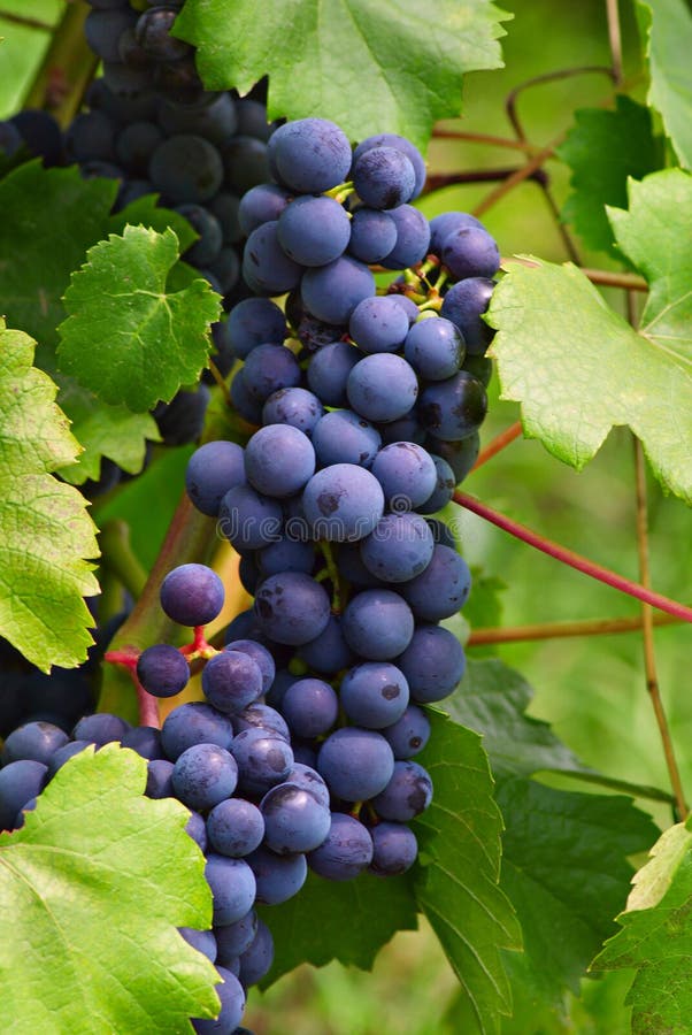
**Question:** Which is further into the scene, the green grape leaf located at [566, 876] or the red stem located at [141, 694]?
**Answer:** The green grape leaf sits farther back.

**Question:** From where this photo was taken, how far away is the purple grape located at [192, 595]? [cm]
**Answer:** The camera is 35 cm from the purple grape located at [192, 595].

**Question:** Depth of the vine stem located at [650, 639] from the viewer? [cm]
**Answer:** That's 46 cm.

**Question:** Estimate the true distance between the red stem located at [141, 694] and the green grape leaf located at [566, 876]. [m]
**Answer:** Somewhere around 0.12 m.

